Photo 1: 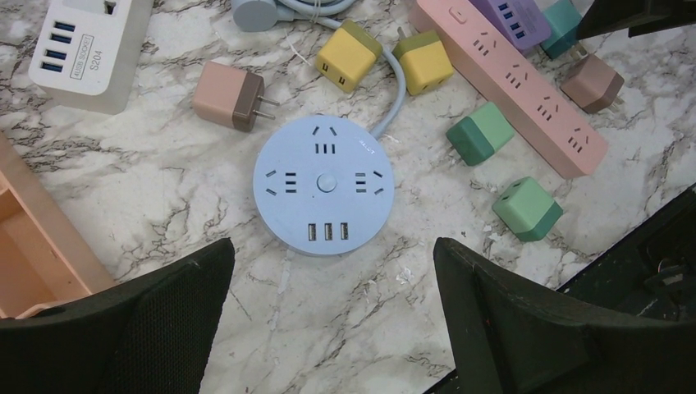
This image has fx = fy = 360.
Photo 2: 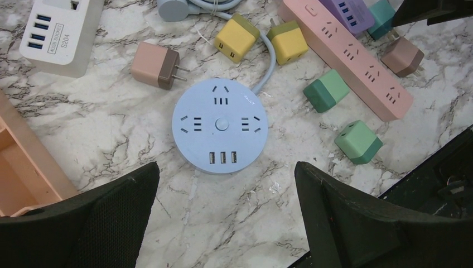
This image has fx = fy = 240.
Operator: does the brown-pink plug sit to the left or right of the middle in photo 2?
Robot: left
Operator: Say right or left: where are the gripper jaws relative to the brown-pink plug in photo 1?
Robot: right
